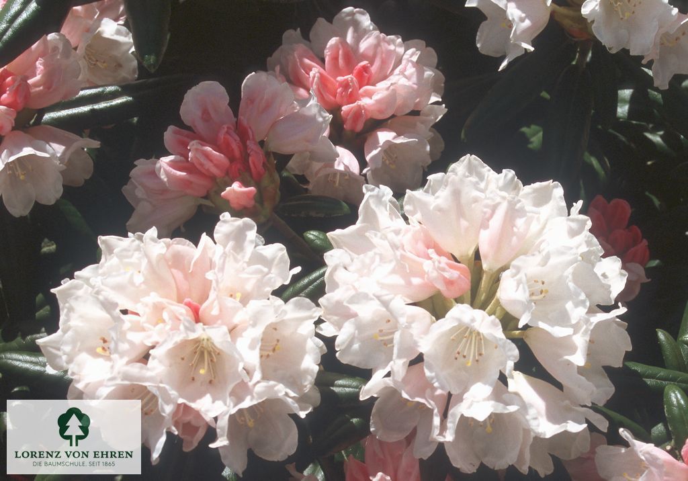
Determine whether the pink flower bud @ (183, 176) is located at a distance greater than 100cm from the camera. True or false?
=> False.
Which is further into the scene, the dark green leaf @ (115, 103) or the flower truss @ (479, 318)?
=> The dark green leaf.
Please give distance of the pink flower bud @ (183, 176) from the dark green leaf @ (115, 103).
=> About 8cm.
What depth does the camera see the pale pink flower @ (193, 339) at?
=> About 48cm.
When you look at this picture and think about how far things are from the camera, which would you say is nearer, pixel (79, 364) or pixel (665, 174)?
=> Pixel (79, 364).
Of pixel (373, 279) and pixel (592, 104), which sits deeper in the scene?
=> Pixel (592, 104).
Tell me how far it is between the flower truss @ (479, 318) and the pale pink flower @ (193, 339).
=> About 12cm.
